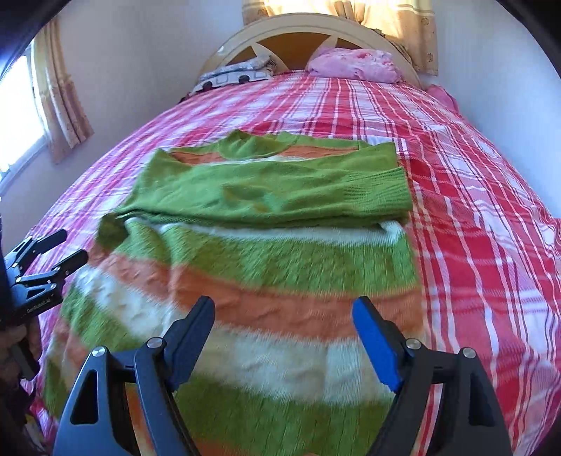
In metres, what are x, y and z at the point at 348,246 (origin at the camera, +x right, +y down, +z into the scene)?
(0.053, 0.005, 0.166)

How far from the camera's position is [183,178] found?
0.28m

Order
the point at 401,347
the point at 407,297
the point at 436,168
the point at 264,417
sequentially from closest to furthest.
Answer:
the point at 401,347 < the point at 264,417 < the point at 407,297 < the point at 436,168

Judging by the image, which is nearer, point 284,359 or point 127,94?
point 284,359

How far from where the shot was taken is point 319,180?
223mm

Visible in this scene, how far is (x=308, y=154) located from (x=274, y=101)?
17.23 inches

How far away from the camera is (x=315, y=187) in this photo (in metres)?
0.21

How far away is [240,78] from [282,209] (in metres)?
1.42

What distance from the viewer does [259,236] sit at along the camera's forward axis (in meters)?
0.18

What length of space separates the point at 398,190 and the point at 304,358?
15.5 cm

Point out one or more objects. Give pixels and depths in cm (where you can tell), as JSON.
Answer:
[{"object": "red-and-white plaid bed", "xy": [483, 218]}, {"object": "cream headboard", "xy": [309, 25]}, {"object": "knitted sweater", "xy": [280, 255], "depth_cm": 16.5}, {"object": "patterned pillow", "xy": [231, 75], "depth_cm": 110.6}]

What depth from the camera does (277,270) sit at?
0.16m

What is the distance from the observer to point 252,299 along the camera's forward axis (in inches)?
5.63

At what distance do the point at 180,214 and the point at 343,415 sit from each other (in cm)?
22.4

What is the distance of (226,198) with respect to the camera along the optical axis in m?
0.21

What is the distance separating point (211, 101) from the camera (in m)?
0.80

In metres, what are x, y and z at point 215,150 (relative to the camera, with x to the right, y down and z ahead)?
(-0.120, -0.162, 0.351)

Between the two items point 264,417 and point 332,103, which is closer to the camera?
point 264,417
